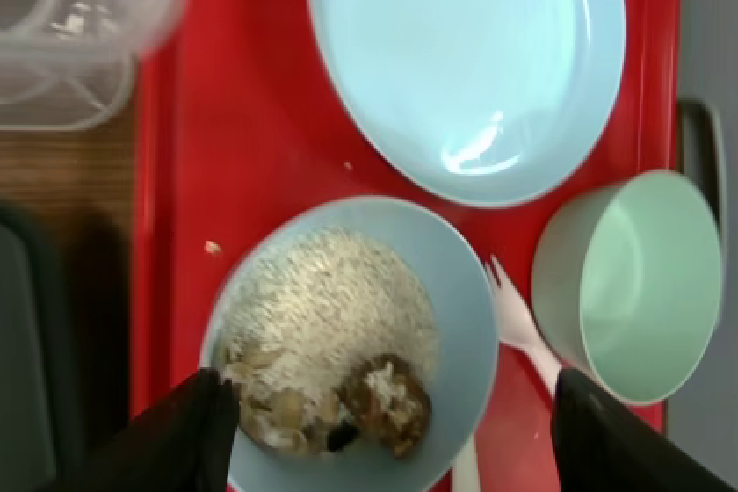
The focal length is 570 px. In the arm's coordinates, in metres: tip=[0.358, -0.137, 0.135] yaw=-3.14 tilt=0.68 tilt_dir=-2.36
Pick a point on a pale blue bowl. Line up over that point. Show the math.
Pale blue bowl: pixel (352, 482)
Going straight down, the gripper lands at: (220, 291)
Error right in the picture: about 0.050 m
Error up in the picture: about -0.077 m
Picture right, in the arm's axes = (cos(yaw), sin(yaw)) = (cos(-3.14), sin(-3.14)) = (-1.000, -0.002)
Picture up, in the arm's axes = (-sin(yaw), cos(yaw)) = (0.002, -1.000)
Move = error right * picture right + error up * picture up = 0.050 * (-1.000, -0.002) + (-0.077) * (0.002, -1.000) = (-0.050, 0.077) m
Goal = tip + move = (0.358, -0.137) + (-0.050, 0.077) = (0.308, -0.060) m
Length of the move = sqrt((-0.050)^2 + 0.077^2) = 0.092 m
Lined up before the move (within 0.02 m)? 0.092 >= 0.02, so no
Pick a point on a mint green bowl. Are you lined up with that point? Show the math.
Mint green bowl: pixel (626, 280)
Going straight down, the gripper lands at: (220, 291)
Error right in the picture: about 0.245 m
Error up in the picture: about -0.015 m
Picture right, in the arm's axes = (cos(yaw), sin(yaw)) = (cos(-3.14), sin(-3.14)) = (-1.000, -0.002)
Picture up, in the arm's axes = (-sin(yaw), cos(yaw)) = (0.002, -1.000)
Move = error right * picture right + error up * picture up = 0.245 * (-1.000, -0.002) + (-0.015) * (0.002, -1.000) = (-0.245, 0.015) m
Goal = tip + move = (0.358, -0.137) + (-0.245, 0.015) = (0.113, -0.122) m
Length of the move = sqrt((-0.245)^2 + 0.015^2) = 0.245 m
Lined up (within 0.02 m)? 0.245 >= 0.02, so no
